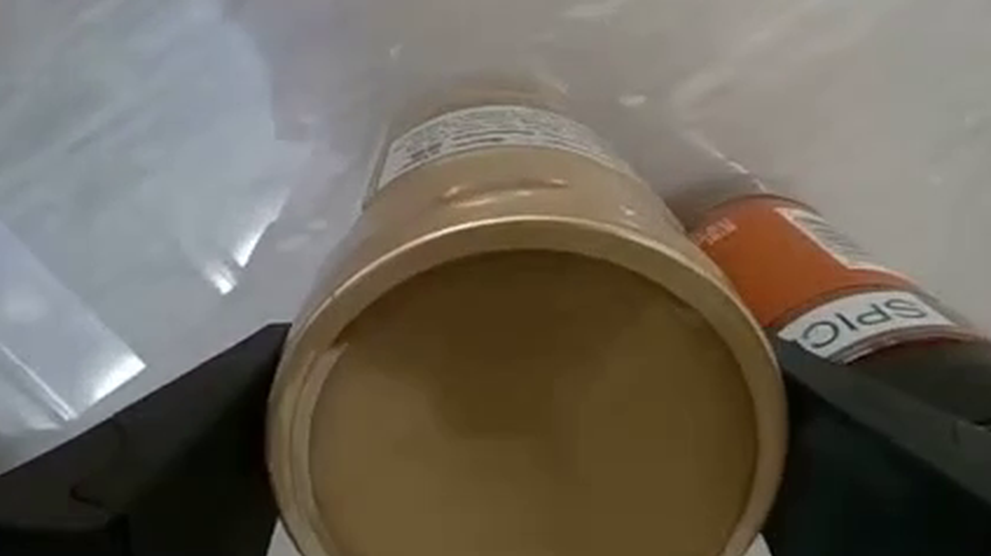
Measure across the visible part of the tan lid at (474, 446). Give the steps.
True size ≈ 5.1 cm
Edges: (309, 446), (758, 446)
Size in pixels = 758 − 309 = 449 px
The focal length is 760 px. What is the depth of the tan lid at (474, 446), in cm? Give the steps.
Distance from the camera = focal length × true size / size in pixels = 760 × 5.1 / 449 = 8.6 cm
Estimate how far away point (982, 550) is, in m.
0.061
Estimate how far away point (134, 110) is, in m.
0.187
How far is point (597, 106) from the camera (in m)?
0.184
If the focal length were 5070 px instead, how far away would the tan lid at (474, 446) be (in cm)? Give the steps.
Distance from the camera = focal length × true size / size in pixels = 5070 × 5.1 / 449 = 57.6 cm
